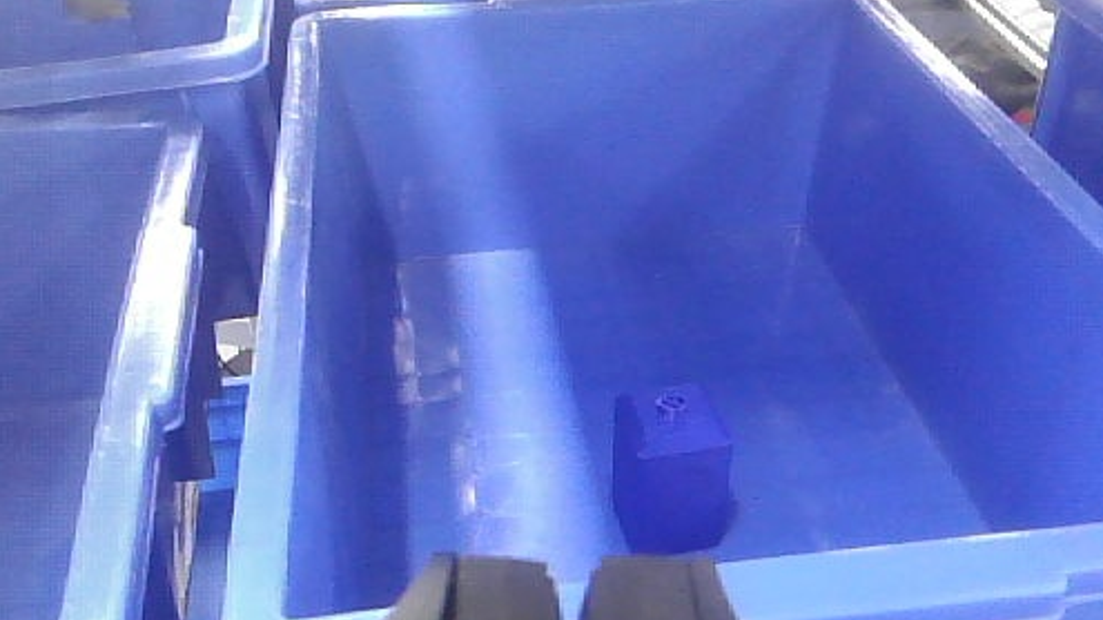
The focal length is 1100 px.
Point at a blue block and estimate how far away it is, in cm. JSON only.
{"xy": [671, 502], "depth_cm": 51.4}
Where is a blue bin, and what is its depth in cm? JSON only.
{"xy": [27, 259], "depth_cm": 57.6}
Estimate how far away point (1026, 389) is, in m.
0.506
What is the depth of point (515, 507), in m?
0.565
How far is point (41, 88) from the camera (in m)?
0.546
